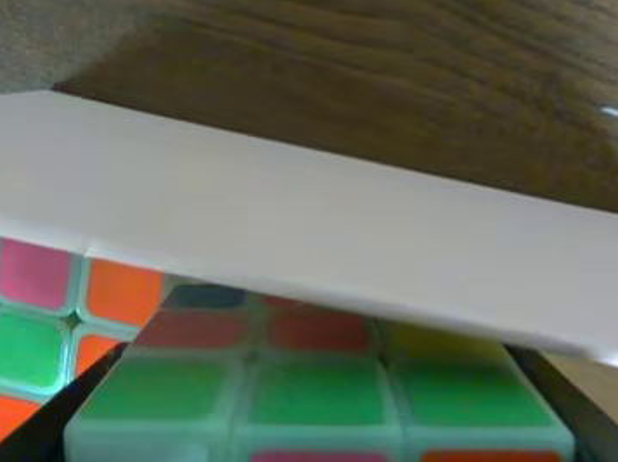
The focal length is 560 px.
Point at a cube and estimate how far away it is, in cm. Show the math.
Location: (148, 431)
Edges: (71, 419), (229, 419)
Size in pixels = 229 − 71 = 158 px
Actual size ≈ 1.7 cm
Depth = focal length × actual size / size in pixels = 560 × 1.7 / 158 = 6.0 cm
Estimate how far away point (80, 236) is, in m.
0.065
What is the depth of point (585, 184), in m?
0.163
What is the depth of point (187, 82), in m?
0.164
